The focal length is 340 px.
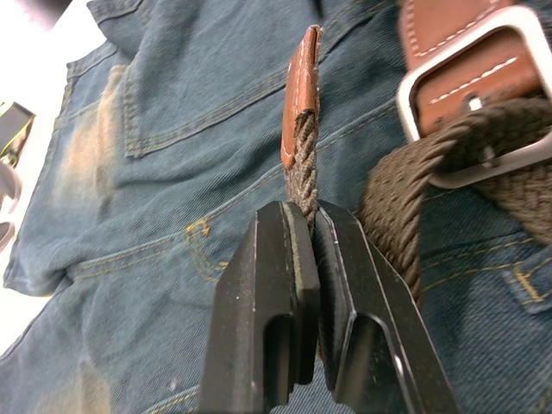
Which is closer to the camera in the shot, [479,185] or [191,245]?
[479,185]

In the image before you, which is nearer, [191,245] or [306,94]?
[306,94]

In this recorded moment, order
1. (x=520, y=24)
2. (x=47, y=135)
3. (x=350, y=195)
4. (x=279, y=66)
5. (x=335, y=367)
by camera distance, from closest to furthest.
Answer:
(x=335, y=367) → (x=520, y=24) → (x=350, y=195) → (x=279, y=66) → (x=47, y=135)

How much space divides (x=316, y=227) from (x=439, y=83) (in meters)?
0.065

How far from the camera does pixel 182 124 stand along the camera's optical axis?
0.234m

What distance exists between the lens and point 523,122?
0.085m

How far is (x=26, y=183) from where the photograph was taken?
0.435 metres

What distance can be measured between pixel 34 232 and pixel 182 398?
27.5 centimetres

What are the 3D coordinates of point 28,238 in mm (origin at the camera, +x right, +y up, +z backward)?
(-253, -35, -350)

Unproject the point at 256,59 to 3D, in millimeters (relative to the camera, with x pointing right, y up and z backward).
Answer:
(-10, 87, -204)

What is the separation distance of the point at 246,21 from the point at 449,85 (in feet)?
0.535

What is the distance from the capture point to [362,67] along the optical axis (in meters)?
0.144

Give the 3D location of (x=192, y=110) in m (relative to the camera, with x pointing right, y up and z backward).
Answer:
(-0.054, 0.064, -0.232)

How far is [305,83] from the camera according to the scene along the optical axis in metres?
0.095

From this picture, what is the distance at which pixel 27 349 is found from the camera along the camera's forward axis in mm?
286

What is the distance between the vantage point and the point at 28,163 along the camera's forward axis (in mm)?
450

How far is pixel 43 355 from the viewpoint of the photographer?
267 millimetres

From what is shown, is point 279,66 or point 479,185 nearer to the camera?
point 479,185

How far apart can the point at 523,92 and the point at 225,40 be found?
0.193m

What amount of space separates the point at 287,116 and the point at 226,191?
0.088 metres

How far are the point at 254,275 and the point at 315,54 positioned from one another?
71 mm

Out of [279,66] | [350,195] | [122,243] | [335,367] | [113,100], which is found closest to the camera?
[335,367]

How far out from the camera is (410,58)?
0.116 metres
